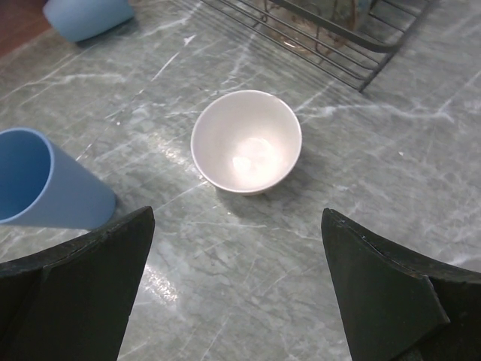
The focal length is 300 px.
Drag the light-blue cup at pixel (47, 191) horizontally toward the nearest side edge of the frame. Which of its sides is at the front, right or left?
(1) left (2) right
1
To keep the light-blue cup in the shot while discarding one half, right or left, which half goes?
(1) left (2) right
2
